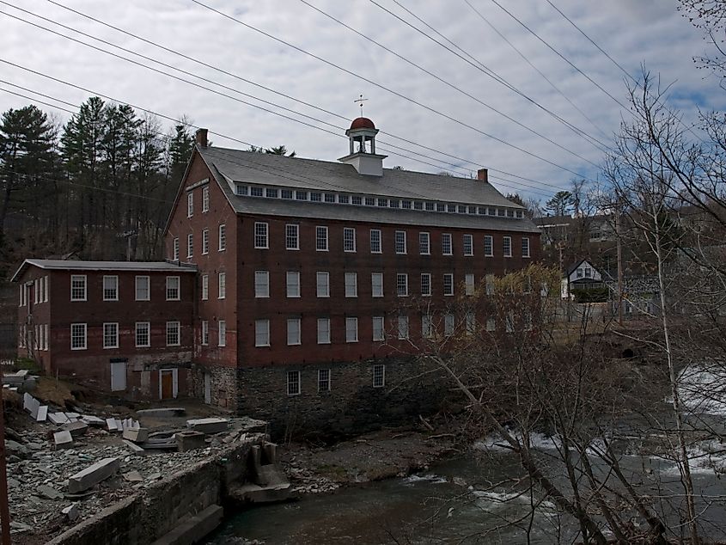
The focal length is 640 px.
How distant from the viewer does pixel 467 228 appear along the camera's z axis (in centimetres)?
4150

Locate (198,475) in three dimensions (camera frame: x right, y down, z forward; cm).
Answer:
(-529, 651, 2064)

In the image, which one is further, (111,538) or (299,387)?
(299,387)

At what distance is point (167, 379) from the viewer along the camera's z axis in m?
35.0

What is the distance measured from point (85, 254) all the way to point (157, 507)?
4204cm

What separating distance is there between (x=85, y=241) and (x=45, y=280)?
26591mm

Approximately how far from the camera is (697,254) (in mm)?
9797

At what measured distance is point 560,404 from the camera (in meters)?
12.3

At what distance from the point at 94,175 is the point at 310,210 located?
31.2 metres

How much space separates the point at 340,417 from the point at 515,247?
17828 millimetres

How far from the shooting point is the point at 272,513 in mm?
22594

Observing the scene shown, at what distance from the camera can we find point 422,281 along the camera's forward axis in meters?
39.2

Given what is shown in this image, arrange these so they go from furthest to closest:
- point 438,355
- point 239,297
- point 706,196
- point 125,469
1. point 239,297
2. point 125,469
3. point 438,355
4. point 706,196

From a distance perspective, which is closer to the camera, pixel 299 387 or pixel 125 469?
pixel 125 469

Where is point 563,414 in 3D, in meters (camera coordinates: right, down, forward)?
(3.53, 2.51, 11.37)

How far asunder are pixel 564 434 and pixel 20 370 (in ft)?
90.2

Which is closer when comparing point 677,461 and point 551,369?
point 677,461

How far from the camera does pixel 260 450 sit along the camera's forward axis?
1025 inches

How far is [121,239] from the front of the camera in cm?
5944

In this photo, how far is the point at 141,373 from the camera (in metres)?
33.8

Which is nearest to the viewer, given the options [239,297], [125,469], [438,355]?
[438,355]

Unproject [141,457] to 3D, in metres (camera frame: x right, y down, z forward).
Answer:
(-7.39, 6.17, 21.47)

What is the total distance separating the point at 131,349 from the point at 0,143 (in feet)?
99.3
